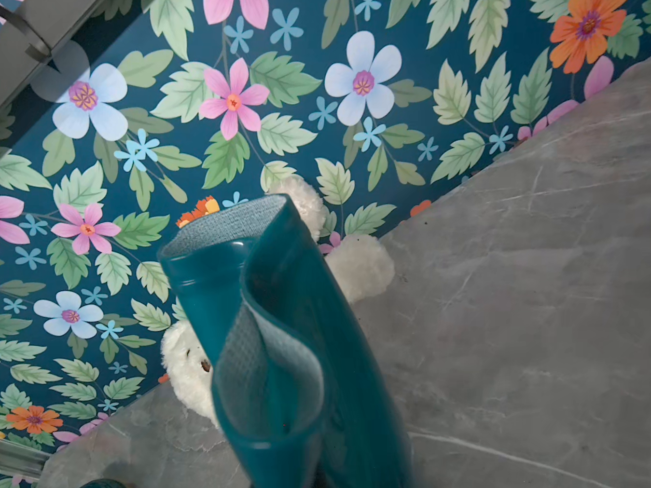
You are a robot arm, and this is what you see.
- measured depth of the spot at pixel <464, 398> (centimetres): 29
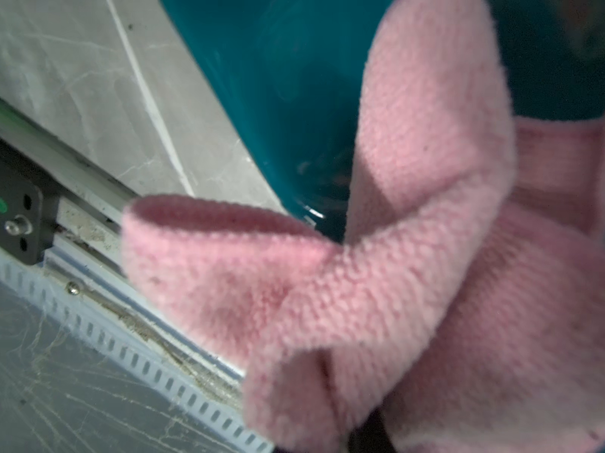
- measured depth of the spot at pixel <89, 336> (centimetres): 23
